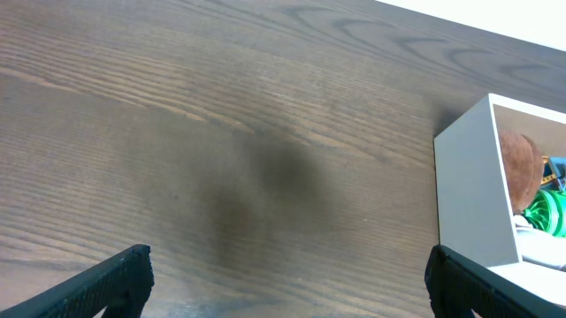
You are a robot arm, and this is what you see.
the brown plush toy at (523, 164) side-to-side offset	Right by 10 inches.
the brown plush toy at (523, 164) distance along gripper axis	8 inches.
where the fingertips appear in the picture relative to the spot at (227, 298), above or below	Above.
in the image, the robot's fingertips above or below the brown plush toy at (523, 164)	Below.
